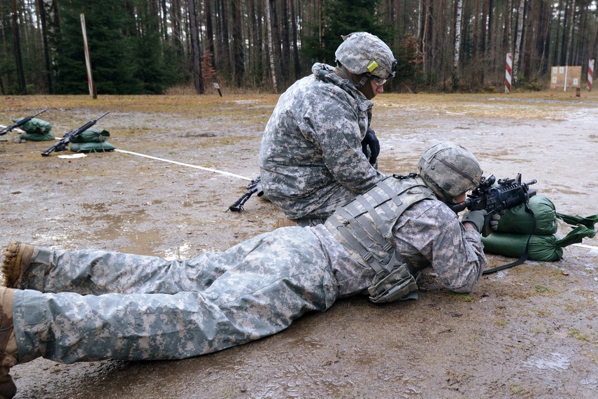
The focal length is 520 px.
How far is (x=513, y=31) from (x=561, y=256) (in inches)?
1775

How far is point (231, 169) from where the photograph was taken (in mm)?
7917

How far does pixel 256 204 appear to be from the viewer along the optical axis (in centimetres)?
590

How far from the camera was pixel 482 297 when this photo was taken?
3.25 m

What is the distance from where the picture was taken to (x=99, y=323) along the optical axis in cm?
226

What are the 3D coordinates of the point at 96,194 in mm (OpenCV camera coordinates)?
(-2492, -64, 6457)

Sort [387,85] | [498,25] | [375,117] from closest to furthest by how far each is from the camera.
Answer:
[375,117] → [387,85] → [498,25]

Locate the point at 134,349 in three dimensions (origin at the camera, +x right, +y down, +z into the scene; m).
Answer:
(-0.75, 0.68, 2.36)

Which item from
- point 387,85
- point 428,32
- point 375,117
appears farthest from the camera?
point 428,32

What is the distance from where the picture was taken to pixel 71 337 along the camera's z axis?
7.26ft

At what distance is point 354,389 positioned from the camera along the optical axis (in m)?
2.34

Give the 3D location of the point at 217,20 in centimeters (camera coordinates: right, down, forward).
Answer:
(-628, -1372, 4013)

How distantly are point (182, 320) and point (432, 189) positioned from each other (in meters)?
1.63

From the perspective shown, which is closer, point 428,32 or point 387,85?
point 387,85

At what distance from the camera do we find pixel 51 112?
1563 centimetres

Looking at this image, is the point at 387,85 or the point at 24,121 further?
the point at 387,85

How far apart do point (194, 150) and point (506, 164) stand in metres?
5.54

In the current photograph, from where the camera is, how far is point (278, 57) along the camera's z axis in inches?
1138

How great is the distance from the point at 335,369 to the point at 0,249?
3.32 meters

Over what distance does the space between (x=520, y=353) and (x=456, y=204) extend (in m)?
0.95

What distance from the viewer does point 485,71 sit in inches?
1214

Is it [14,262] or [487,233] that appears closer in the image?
[14,262]

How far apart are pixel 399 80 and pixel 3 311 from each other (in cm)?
2914
